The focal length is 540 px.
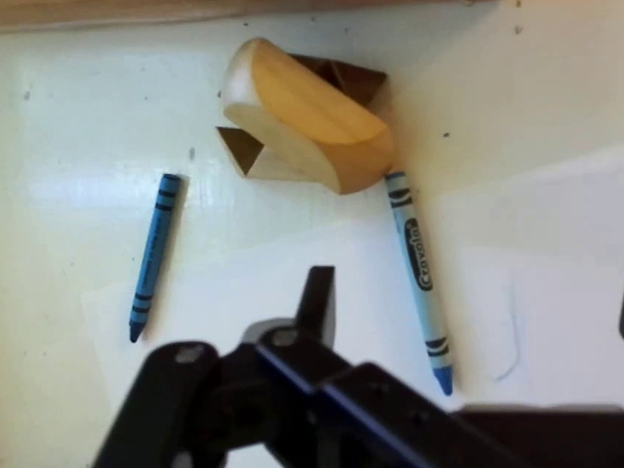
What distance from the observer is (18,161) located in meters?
0.307

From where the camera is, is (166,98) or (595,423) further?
(166,98)

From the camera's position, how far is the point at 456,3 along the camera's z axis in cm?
19.7

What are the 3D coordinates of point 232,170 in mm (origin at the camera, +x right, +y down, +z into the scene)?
(-35, -29, 249)

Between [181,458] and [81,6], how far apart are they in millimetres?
212

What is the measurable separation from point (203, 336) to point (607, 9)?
217 mm

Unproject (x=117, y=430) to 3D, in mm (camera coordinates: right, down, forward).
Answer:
(-31, 32, 92)

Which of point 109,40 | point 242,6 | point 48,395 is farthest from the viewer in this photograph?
point 48,395

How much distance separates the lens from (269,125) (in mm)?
190

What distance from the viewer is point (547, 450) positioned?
3.25 inches

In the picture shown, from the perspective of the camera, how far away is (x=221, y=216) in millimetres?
253

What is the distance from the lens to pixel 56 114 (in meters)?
0.292

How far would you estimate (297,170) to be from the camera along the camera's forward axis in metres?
0.209

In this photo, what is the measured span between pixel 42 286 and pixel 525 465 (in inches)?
11.57

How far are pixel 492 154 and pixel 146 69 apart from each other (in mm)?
167

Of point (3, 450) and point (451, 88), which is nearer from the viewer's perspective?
point (451, 88)

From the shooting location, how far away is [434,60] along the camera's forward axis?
0.667ft

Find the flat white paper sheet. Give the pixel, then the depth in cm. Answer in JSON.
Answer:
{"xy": [577, 248], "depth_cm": 18.6}

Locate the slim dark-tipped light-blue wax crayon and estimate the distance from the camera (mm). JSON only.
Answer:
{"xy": [422, 281], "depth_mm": 206}
